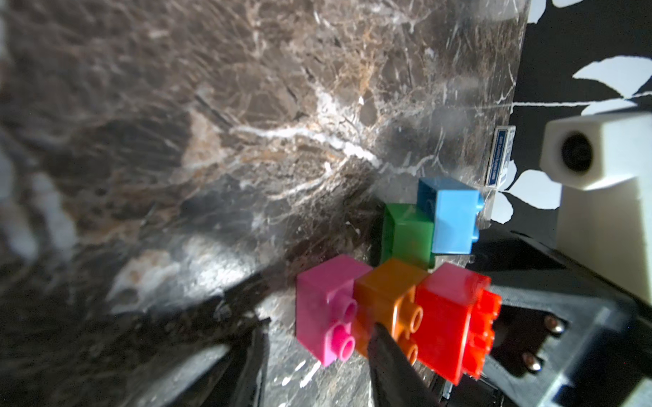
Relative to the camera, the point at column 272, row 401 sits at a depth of 11.0 cm.
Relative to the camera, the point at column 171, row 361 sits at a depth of 7.1 cm.
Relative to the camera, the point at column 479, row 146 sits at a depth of 34.1 cm.
